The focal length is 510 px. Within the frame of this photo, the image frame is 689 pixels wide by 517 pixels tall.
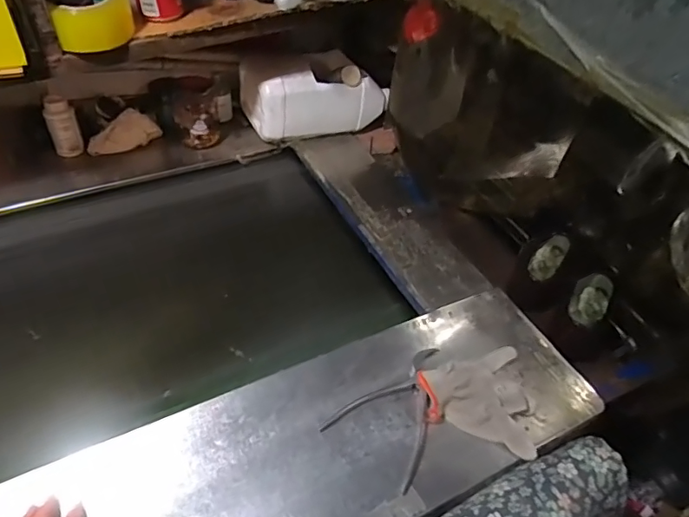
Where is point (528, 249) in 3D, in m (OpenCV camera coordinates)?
(0.335, -0.017, 0.920)

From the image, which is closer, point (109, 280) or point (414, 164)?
point (109, 280)

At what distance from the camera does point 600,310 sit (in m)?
0.760

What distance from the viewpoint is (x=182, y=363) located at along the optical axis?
800 mm

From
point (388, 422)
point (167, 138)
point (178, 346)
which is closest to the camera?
point (388, 422)

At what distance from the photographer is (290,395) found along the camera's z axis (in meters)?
0.627

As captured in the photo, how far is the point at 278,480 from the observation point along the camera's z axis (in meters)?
0.564

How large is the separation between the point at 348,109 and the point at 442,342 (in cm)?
53.2

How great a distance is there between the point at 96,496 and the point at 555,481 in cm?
49.1

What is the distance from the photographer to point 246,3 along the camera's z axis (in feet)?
2.657

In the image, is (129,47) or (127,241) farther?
(127,241)

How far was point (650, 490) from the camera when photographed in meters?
1.099

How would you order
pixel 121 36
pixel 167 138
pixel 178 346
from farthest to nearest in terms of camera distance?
pixel 167 138 > pixel 178 346 > pixel 121 36

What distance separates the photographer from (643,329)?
896 mm

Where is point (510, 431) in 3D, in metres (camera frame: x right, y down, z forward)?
(0.202, 0.210, 0.616)

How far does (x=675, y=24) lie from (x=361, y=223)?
504 millimetres

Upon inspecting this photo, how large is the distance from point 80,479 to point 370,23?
1.019 metres

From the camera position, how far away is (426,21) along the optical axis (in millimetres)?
908

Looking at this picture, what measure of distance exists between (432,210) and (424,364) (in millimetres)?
446

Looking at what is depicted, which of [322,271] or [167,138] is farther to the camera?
[167,138]

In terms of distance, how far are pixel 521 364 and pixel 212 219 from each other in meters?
0.552

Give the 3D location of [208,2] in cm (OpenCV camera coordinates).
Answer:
(-22.0, -41.6, 82.2)

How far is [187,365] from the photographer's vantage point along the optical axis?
2.625 ft
